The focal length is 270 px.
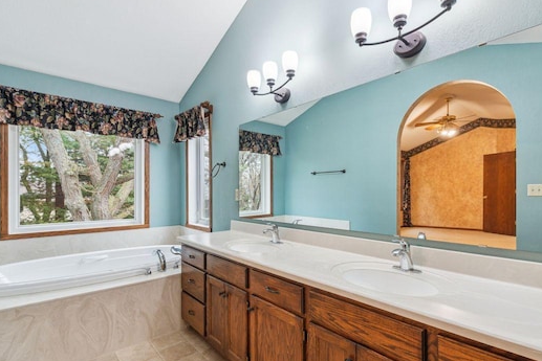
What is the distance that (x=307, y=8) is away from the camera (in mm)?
2059

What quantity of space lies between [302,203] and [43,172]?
280cm

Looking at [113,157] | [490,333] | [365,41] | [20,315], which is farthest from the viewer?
[113,157]

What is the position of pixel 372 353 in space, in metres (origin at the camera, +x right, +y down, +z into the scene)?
(0.39, 0.66, 0.96)

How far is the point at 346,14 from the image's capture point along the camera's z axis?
176 centimetres

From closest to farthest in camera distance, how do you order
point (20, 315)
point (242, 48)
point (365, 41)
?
point (365, 41), point (20, 315), point (242, 48)

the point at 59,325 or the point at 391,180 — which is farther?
the point at 59,325

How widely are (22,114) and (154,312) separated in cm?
222

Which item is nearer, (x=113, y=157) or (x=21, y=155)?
(x=21, y=155)

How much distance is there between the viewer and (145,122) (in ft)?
11.4

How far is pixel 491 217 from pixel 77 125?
3628 millimetres

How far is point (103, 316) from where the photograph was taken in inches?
84.1

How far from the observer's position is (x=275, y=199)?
2.28 metres

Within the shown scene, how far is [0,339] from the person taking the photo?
1.82m

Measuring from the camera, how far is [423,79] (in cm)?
137

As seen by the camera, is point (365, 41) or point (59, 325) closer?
point (365, 41)

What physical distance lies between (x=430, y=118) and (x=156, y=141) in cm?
311

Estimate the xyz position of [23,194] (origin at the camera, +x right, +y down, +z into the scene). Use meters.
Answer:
(-2.44, 0.15, 2.95)

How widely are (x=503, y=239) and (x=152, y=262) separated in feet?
10.4

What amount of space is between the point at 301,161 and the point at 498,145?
1.21m

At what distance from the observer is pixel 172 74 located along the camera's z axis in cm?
333

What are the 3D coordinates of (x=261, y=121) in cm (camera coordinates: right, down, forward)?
(-6, -50, 242)

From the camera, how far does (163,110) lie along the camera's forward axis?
369 cm
